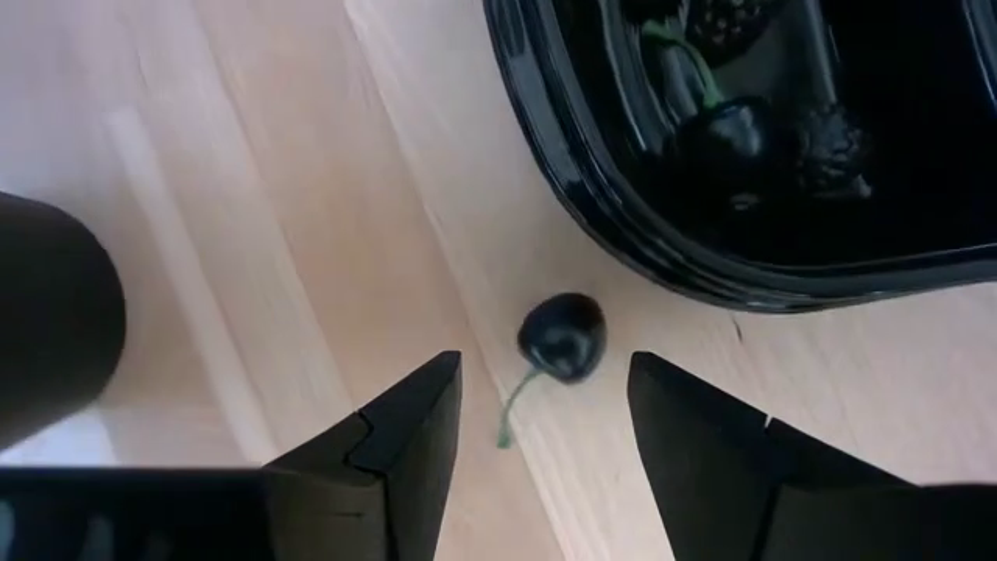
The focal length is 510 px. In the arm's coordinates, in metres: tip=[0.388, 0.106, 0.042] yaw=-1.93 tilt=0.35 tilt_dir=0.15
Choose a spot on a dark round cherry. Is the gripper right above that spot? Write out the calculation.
Dark round cherry: at (563, 332)
Where the gripper would land: (561, 346)
Error right in the image: about 0.000 m
Error up in the image: about 0.004 m
Image right, in the arm's axes = (cos(yaw), sin(yaw)) = (cos(-1.93), sin(-1.93)) = (-0.352, -0.936)
Image up, in the arm's axes = (-sin(yaw), cos(yaw)) = (0.936, -0.352)
Move = error right * image right + error up * image up = 0.000 * (-0.352, -0.936) + 0.004 * (0.936, -0.352) = (0.004, -0.001) m
Target = tip + move = (0.388, 0.106) + (0.004, -0.001) = (0.392, 0.105) m
Distance to move = sqrt(0.004^2 + (-0.001)^2) = 0.004 m
Lined up (within 0.02 m)? 0.004 < 0.02, so yes
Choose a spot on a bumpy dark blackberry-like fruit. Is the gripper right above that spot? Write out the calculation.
Bumpy dark blackberry-like fruit: at (832, 155)
Where the gripper would land: (561, 346)
Error right in the image: about 0.069 m
Error up in the image: about 0.052 m
Image right, in the arm's axes = (cos(yaw), sin(yaw)) = (cos(-1.93), sin(-1.93)) = (-0.352, -0.936)
Image up, in the arm's axes = (-sin(yaw), cos(yaw)) = (0.936, -0.352)
Move = error right * image right + error up * image up = 0.069 * (-0.352, -0.936) + 0.052 * (0.936, -0.352) = (0.024, -0.083) m
Target = tip + move = (0.388, 0.106) + (0.024, -0.083) = (0.412, 0.023) m
Distance to move = sqrt(0.024^2 + (-0.083)^2) = 0.086 m
Lined up (within 0.02 m)? 0.086 >= 0.02, so no
